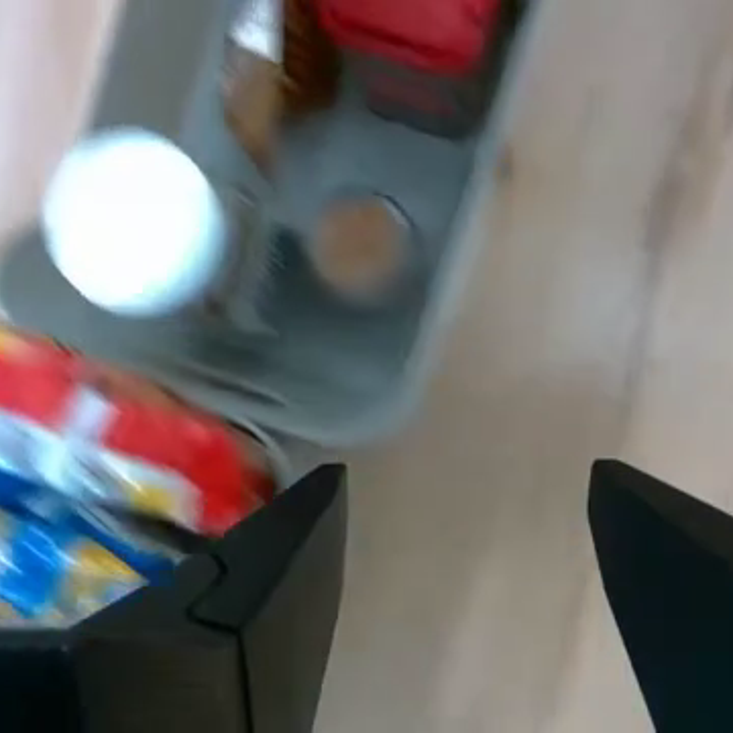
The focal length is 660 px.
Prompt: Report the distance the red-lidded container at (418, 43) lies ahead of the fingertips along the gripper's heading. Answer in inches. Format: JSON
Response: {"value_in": 4.2}

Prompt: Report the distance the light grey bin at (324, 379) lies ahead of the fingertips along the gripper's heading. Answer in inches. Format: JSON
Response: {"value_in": 6.1}

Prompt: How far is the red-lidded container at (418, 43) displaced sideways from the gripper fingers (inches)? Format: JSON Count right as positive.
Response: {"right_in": -0.3}

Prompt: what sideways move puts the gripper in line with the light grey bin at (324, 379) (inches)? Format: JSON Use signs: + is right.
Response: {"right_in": -1.8}

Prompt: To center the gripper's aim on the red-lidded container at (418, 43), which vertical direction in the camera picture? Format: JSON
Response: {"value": "up"}

